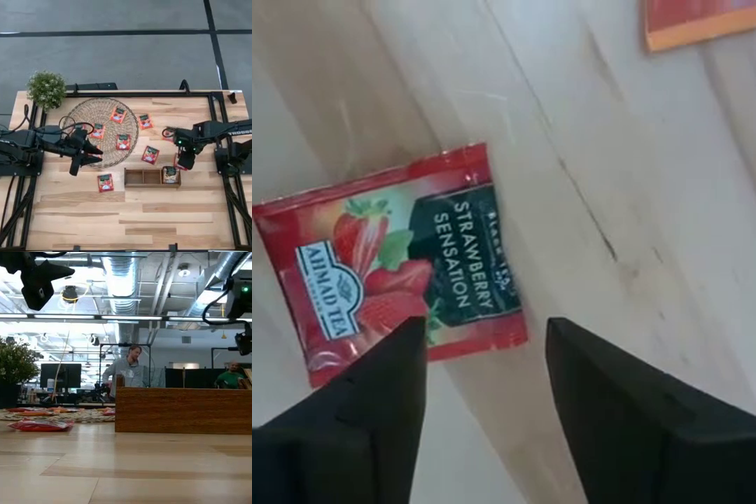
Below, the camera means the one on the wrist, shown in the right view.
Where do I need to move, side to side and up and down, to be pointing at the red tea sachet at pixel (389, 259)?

29 millimeters left, 4 millimeters up

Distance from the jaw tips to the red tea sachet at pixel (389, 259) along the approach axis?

38 millimeters

